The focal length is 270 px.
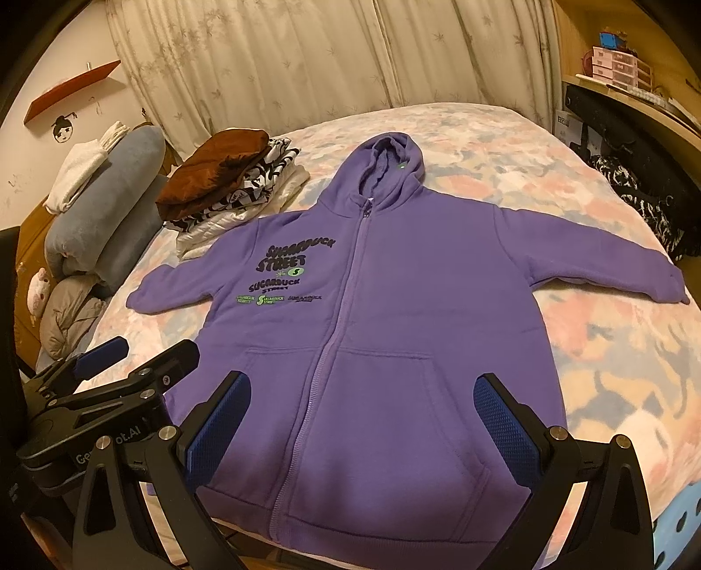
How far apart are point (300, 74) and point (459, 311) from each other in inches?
66.09

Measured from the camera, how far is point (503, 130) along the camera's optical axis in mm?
802

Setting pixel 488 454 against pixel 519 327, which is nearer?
pixel 488 454

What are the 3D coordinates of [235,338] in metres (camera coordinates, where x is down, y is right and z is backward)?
(0.070, -0.193, -0.401)

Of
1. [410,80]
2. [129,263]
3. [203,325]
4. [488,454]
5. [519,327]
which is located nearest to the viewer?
[488,454]

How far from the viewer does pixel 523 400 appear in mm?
255

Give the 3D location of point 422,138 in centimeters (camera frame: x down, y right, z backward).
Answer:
(-54.7, 23.2, -80.7)

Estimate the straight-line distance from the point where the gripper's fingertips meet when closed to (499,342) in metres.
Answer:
0.256

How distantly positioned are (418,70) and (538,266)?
148.4 cm

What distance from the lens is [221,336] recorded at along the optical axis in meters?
0.412

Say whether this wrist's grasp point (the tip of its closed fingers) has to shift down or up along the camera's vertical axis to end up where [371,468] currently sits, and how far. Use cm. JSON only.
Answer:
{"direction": "down", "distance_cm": 15.1}

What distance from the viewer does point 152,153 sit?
2.688 ft

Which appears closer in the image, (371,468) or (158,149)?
(371,468)

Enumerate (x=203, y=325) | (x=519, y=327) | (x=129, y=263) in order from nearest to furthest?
(x=519, y=327)
(x=203, y=325)
(x=129, y=263)

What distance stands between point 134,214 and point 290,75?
1.197 meters

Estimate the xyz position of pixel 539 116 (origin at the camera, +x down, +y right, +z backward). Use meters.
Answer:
(-1.075, 1.106, -1.063)

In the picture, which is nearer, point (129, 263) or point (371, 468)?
point (371, 468)

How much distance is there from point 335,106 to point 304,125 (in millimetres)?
238

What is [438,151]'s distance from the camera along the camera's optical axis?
0.713 metres

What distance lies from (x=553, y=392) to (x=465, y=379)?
0.121m

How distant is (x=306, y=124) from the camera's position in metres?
1.454

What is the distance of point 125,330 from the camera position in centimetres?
55.4

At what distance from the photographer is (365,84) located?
1.241 meters

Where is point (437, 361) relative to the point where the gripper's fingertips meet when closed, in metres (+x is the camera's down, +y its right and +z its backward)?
(0.044, 0.098, -0.182)

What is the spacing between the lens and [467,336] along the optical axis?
1.052 ft

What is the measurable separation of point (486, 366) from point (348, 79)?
1669 millimetres

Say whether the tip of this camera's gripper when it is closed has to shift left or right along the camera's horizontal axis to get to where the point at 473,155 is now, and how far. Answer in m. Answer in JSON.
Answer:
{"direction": "right", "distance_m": 0.349}
